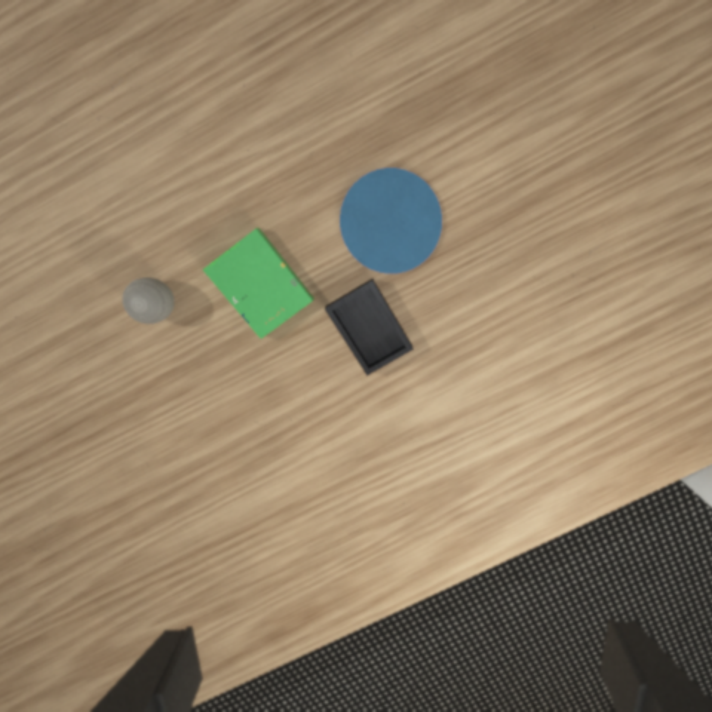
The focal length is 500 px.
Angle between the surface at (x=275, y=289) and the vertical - 90 degrees
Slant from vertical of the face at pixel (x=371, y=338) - 90 degrees
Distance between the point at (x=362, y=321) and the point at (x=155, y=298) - 17.5cm
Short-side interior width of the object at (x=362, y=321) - 4.0cm
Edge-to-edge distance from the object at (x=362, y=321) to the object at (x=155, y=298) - 12.9cm
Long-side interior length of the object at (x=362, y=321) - 6.3cm
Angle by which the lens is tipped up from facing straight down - 17 degrees
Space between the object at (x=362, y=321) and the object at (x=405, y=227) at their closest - 0.7cm
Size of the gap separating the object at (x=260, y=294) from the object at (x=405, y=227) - 5.1cm
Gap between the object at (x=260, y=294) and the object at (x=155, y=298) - 3.2cm
